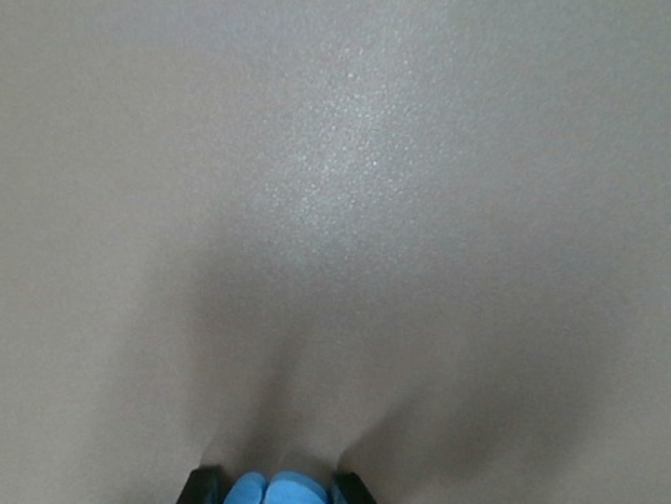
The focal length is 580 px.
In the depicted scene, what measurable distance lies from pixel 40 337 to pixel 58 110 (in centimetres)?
6.1

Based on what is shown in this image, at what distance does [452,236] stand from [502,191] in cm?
1.7

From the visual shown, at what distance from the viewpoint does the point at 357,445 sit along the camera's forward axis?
0.148 m

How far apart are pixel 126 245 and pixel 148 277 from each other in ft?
0.035

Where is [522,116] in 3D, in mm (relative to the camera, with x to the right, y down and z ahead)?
(47, -34, 147)

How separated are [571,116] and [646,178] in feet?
0.080

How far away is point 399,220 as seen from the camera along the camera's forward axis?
14.8cm

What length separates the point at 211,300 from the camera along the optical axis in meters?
0.150

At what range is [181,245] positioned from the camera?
15.1cm

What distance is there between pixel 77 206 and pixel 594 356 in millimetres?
140

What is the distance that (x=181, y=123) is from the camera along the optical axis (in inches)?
5.97

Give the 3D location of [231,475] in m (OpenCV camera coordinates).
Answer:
(-0.028, 0.060, 0.149)

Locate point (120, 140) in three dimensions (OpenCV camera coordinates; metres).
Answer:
(-0.057, -0.030, 0.152)

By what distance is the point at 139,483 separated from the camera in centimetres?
15.0

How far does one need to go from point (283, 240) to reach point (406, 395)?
51 millimetres

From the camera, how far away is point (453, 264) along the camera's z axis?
0.147 metres

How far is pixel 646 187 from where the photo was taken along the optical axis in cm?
14.5

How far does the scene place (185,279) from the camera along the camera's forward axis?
15.1cm
